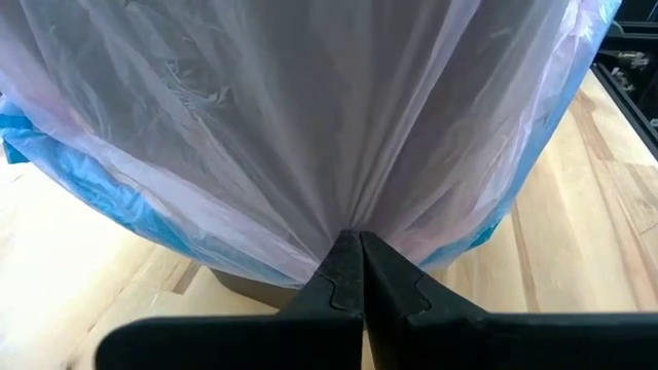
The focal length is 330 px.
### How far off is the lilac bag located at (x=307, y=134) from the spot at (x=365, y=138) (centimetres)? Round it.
Approximately 2cm

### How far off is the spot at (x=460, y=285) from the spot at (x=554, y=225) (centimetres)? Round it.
Approximately 10cm

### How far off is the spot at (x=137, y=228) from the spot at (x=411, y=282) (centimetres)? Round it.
Approximately 11cm

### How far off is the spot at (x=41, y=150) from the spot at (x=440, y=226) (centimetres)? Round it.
Approximately 15cm

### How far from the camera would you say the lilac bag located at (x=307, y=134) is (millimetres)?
Approximately 106mm

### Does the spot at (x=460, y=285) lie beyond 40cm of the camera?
No

